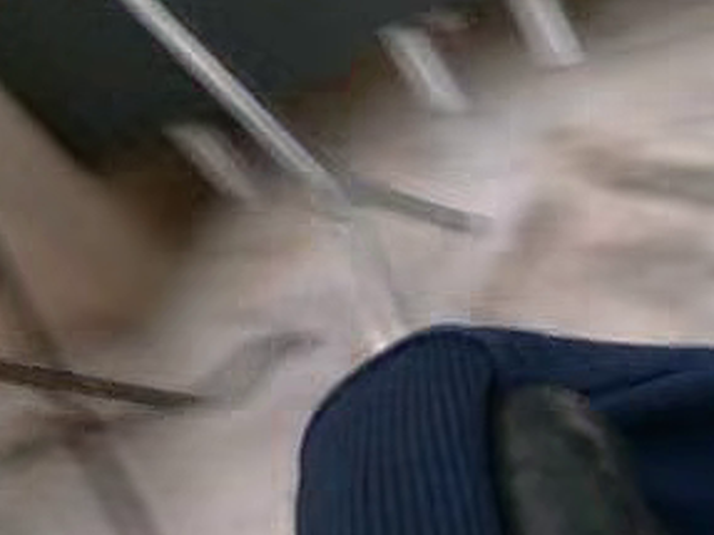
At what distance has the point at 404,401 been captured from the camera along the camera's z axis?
0.263ft

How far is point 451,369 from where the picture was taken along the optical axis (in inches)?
3.32

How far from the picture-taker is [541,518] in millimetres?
67

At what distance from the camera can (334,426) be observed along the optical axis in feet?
0.27

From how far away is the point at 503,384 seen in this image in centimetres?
8.5

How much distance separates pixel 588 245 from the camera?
1210 millimetres

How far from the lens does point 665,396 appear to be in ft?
0.31

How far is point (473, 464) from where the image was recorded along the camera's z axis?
73mm
